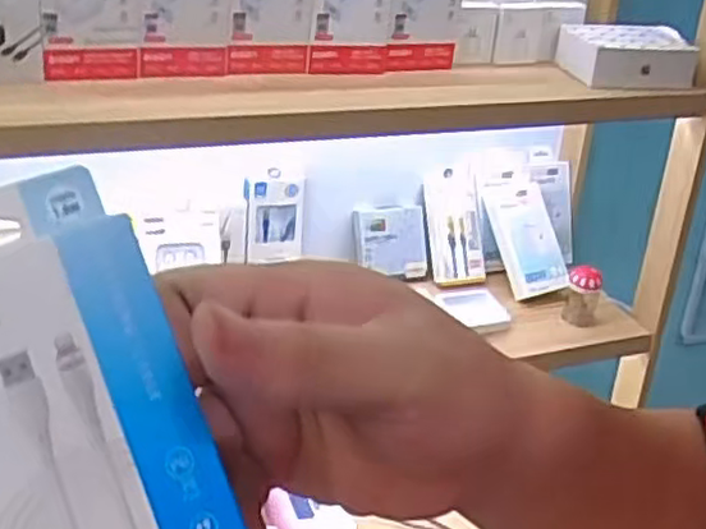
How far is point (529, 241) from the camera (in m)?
1.27
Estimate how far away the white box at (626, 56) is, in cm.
108.4
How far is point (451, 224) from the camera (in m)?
1.28
